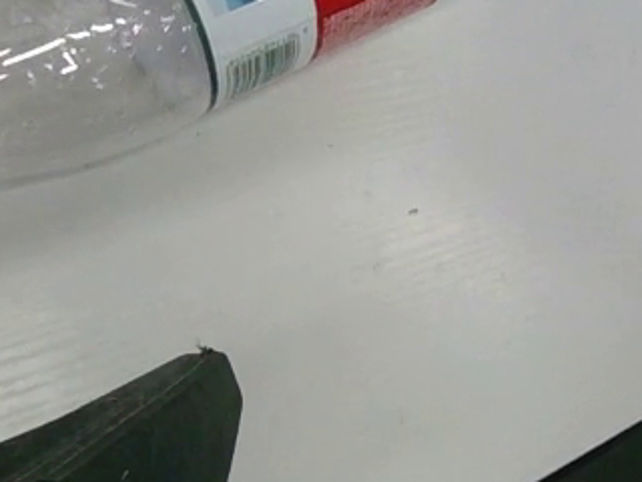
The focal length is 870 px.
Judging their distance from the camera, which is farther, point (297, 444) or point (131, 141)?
point (297, 444)

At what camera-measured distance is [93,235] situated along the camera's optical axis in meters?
0.30

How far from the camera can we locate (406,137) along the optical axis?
1.157 ft

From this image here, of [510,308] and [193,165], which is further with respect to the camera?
[510,308]

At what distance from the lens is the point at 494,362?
0.38 meters

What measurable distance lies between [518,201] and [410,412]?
104mm

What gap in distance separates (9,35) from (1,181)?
5.9cm

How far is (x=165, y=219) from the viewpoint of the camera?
313 mm

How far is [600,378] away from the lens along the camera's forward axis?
1.365 ft

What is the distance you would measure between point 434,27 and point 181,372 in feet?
0.83

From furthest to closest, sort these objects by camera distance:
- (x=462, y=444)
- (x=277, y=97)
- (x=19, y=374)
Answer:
(x=462, y=444), (x=277, y=97), (x=19, y=374)

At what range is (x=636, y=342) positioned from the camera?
0.43 metres

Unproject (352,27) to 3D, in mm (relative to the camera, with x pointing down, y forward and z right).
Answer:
(-66, 276, 11)

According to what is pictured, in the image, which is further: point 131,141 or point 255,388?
point 255,388

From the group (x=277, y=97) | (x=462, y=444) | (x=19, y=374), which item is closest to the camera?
(x=19, y=374)

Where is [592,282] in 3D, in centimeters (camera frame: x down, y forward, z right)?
(2.0, 40.8, 13.2)

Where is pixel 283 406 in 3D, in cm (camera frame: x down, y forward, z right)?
(6.3, 33.9, -1.3)

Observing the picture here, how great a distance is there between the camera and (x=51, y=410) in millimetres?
302

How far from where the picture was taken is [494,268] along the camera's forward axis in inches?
14.92

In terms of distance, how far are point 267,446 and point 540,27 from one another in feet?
0.70

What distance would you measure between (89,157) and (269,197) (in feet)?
0.26

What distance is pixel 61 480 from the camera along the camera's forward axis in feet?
0.32
